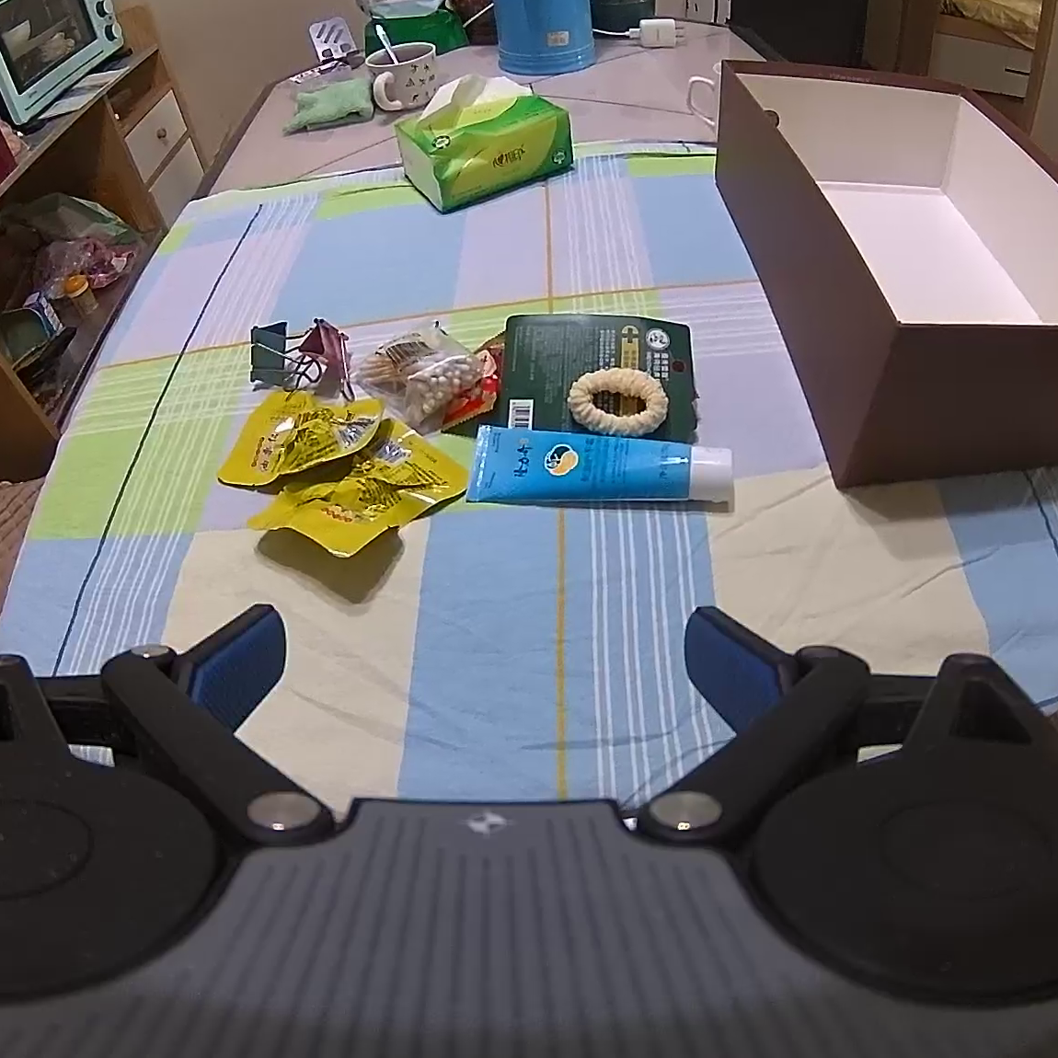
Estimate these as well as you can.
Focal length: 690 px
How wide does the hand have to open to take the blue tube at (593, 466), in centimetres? 3.6 centimetres wide.
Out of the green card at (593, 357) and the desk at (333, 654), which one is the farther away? The green card sits farther back.
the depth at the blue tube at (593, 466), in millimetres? 353 millimetres.
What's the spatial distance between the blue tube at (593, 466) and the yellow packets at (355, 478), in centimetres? ~12.6 centimetres
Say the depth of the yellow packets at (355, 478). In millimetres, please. Somewhere near 364 millimetres.
